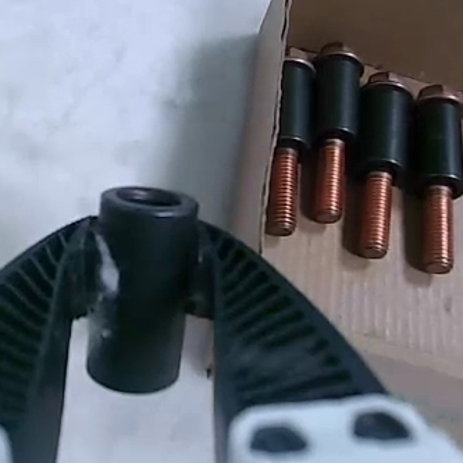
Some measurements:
Question: Could you estimate how far the upright black sleeve at column 138, row 320 is from the camera? Give it in cm.
Answer: About 12.3 cm from the camera.

Question: Could you estimate how far the cardboard box at column 437, row 0 is from the camera? Give it in cm.
Answer: About 23.5 cm from the camera.

Question: what length is the upright black sleeve at column 138, row 320
Give it in cm.
Answer: Looks like 4.1 cm.

